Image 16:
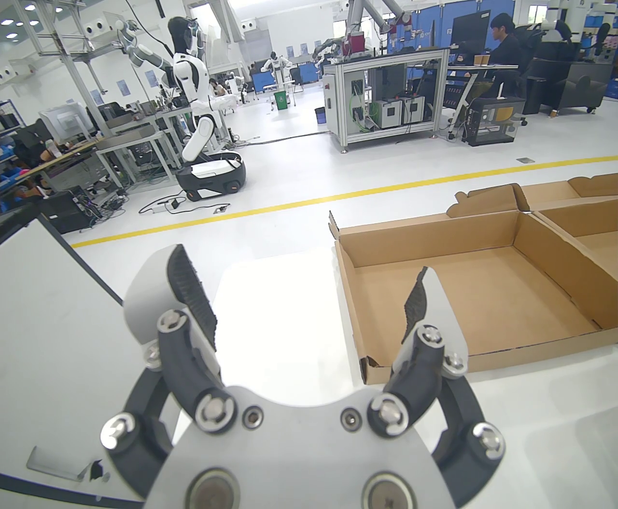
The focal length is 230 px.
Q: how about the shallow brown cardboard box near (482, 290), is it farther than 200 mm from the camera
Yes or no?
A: yes
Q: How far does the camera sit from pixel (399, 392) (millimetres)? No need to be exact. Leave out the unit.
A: 65
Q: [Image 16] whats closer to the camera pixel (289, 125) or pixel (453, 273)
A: pixel (453, 273)
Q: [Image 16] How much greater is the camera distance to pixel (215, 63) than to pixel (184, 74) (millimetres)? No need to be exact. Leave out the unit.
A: 3105
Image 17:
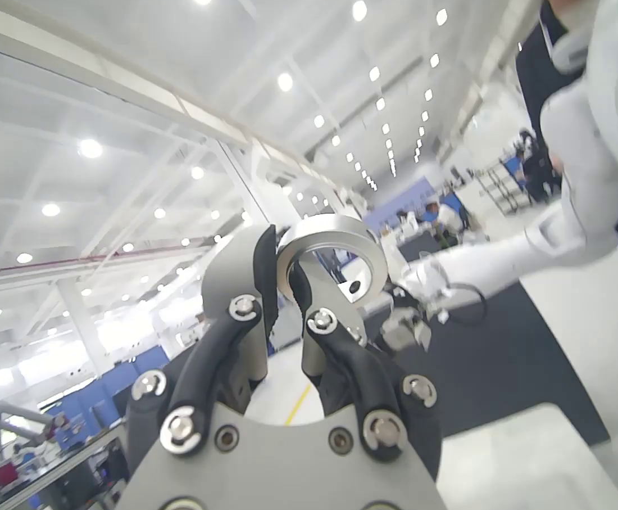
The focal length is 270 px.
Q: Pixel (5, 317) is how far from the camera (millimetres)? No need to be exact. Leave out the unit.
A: 5516
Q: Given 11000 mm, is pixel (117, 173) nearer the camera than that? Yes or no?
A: yes
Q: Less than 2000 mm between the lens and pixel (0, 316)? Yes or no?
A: no
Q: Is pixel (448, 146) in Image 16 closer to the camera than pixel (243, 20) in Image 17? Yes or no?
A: yes
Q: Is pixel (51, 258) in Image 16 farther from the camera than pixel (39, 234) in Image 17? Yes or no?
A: no
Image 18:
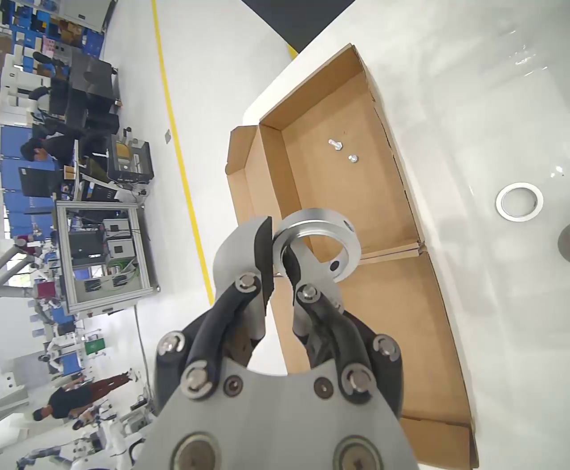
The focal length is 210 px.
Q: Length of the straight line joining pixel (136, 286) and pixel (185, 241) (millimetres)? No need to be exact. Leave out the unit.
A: 1087
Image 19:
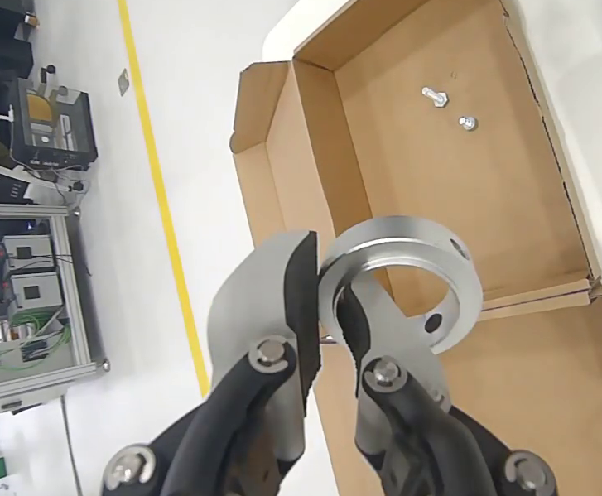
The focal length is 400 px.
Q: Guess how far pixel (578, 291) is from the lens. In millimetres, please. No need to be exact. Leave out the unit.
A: 265
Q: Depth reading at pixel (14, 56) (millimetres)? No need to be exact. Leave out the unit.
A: 3577
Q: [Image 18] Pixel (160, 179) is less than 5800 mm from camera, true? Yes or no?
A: yes
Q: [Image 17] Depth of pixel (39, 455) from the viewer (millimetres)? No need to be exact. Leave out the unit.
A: 2259
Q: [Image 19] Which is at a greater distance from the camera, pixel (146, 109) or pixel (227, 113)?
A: pixel (146, 109)
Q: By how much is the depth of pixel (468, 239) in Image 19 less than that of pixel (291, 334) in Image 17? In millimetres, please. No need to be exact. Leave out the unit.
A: 6258
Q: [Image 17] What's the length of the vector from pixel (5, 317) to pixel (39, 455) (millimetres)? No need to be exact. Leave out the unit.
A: 5738
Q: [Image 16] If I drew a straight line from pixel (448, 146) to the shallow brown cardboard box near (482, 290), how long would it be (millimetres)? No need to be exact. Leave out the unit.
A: 2853
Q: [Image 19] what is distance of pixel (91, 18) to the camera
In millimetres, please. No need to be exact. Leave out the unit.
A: 2725
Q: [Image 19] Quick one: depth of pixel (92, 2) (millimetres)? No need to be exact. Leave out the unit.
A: 2713
